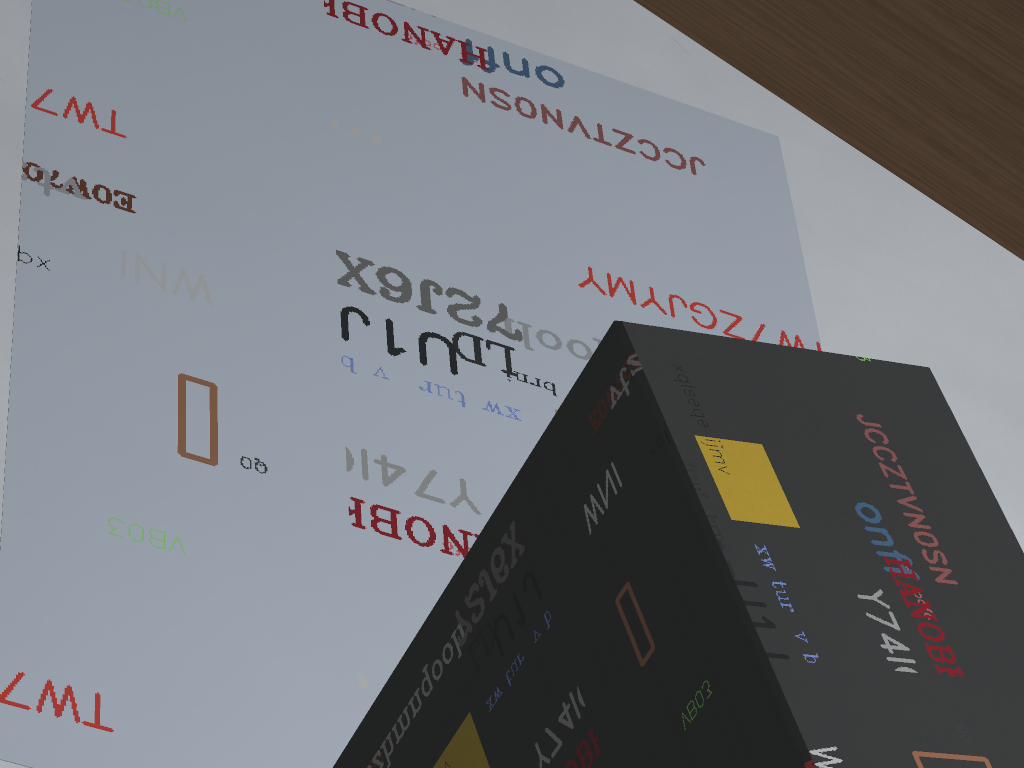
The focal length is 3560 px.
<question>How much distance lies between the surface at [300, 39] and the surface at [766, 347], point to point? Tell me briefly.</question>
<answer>Around 33.3cm.</answer>
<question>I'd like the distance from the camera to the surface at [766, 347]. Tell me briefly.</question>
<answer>Somewhere near 57.7cm.</answer>
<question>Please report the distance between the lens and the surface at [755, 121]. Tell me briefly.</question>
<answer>Roughly 95.7cm from the viewpoint.</answer>
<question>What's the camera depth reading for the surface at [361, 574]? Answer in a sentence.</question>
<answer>Its depth is about 74.9cm.</answer>
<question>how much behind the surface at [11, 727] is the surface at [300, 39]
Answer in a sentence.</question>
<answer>It's 21.5cm farther away.</answer>
